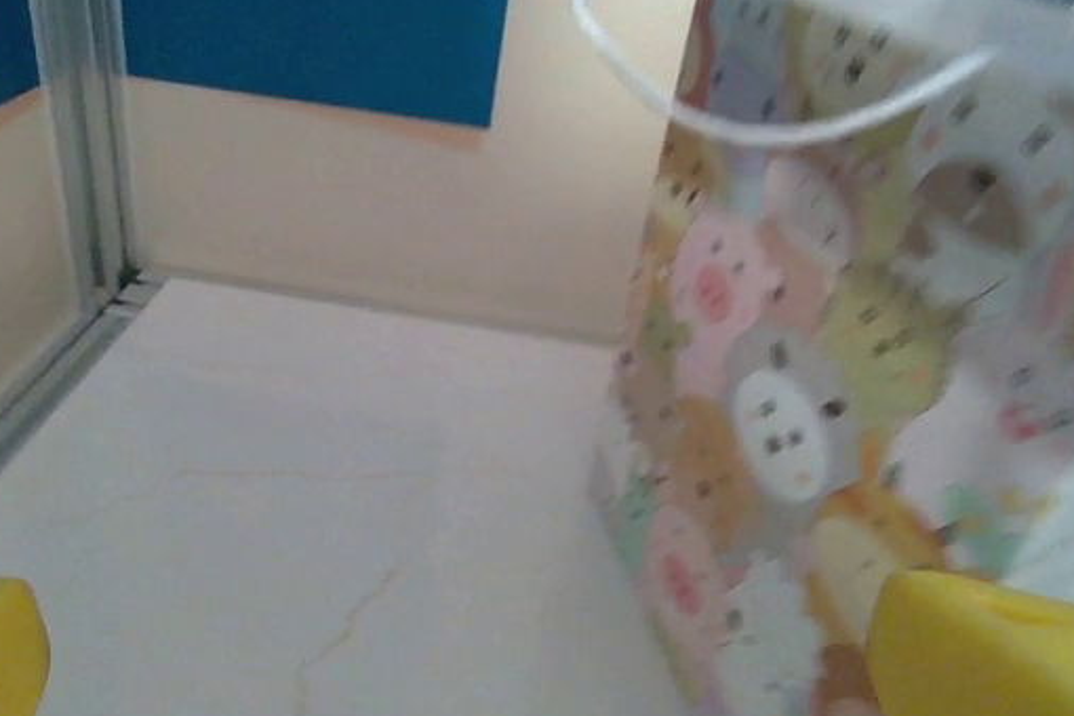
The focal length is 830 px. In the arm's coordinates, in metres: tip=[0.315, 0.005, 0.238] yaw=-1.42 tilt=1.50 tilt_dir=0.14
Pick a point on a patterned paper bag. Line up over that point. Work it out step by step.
Patterned paper bag: pixel (862, 394)
Where the gripper would land: below the picture
Offset right in the picture ≈ 0.130 m
Offset up in the picture ≈ 0.134 m
Picture right, in the arm's axes = (cos(yaw), sin(yaw)) = (cos(-1.42), sin(-1.42)) = (0.150, -0.989)
Picture up, in the arm's axes = (-sin(yaw), cos(yaw)) = (0.989, 0.150)
Move = offset right · picture right + offset up · picture up = 0.130 · (0.150, -0.989) + 0.134 · (0.989, 0.150) = (0.152, -0.108) m
Goal = tip + move = (0.315, 0.005) + (0.152, -0.108) = (0.467, -0.103) m
Distance to move = √(0.152² + (-0.108)²) = 0.186 m
Lined up before moving (within 0.02 m)? 0.186 ≥ 0.02, so no
